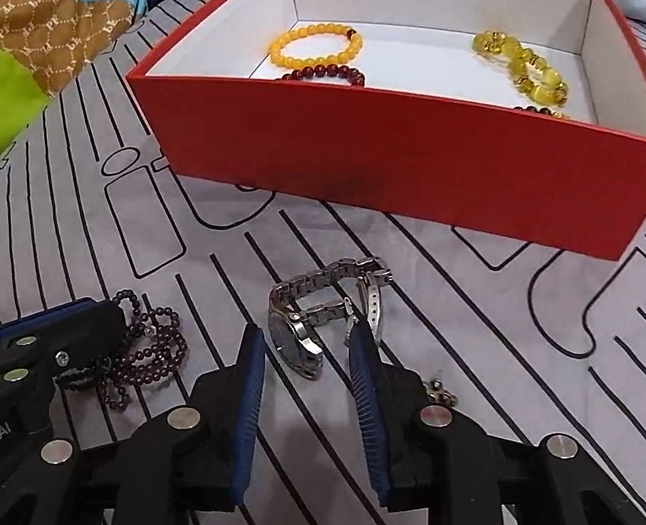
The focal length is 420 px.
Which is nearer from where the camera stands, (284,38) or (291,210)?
(291,210)

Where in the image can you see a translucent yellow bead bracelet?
[521,66]

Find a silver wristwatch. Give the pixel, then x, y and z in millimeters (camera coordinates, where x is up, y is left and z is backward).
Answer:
[311, 321], at (-22, 4, -159)

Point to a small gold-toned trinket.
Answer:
(440, 391)

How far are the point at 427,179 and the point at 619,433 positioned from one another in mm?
125

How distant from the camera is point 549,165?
0.128 metres

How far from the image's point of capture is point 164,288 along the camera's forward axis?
0.180 meters

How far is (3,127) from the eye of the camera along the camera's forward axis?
0.283 m

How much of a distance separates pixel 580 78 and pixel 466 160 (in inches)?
6.56

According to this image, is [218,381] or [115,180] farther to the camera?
[115,180]

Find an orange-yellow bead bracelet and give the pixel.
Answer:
(315, 46)

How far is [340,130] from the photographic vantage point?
0.150m

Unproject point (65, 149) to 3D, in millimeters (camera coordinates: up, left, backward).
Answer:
(78, 183, -252)

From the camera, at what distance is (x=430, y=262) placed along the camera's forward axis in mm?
169

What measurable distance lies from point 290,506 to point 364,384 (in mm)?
63

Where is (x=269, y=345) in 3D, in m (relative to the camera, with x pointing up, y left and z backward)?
(-0.032, 0.020, -0.161)

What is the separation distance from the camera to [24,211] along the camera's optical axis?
0.738ft

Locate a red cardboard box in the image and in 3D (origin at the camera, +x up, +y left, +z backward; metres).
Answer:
(403, 157), at (0.039, -0.030, -0.152)

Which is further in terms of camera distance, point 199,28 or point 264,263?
point 199,28

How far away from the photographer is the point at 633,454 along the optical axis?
0.367 ft

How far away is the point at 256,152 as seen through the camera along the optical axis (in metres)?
0.179
